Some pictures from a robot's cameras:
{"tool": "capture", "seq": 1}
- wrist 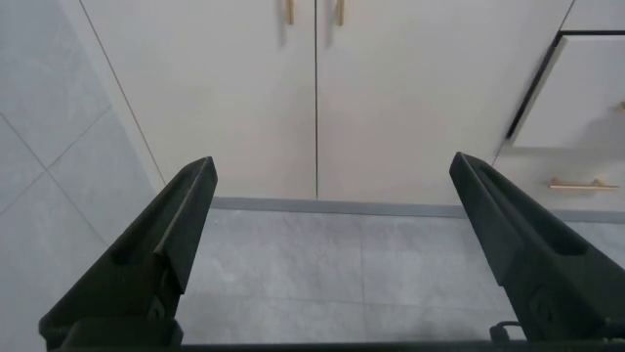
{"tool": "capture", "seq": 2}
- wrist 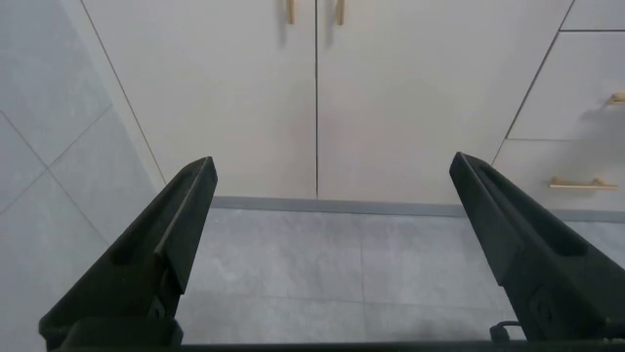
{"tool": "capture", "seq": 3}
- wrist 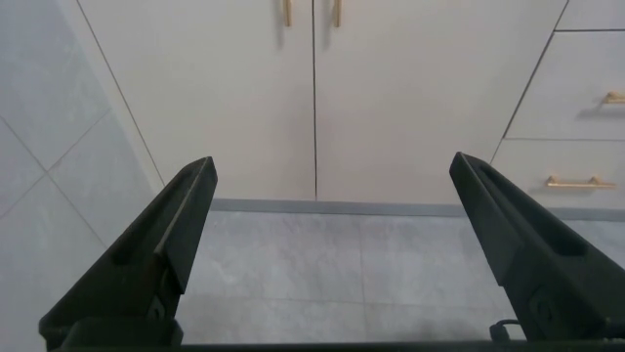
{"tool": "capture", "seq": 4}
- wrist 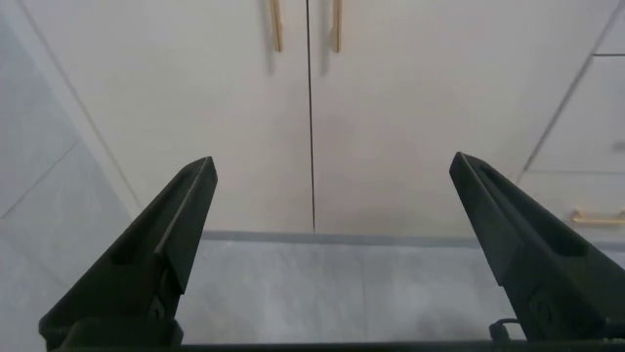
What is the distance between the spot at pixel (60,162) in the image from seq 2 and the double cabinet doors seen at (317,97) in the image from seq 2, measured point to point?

18.0 inches.

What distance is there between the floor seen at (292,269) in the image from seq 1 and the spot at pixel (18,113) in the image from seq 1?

24.3 inches.

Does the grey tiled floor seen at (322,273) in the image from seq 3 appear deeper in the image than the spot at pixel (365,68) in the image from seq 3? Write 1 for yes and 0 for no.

1

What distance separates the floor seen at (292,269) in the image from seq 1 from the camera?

32.2 inches.

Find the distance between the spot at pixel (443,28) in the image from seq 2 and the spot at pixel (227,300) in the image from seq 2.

28.5 inches.

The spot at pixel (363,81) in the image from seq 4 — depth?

18.3 inches.

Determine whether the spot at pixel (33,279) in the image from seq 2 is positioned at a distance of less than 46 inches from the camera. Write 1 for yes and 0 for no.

1

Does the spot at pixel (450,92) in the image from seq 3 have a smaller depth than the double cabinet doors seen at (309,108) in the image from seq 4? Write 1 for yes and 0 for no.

0

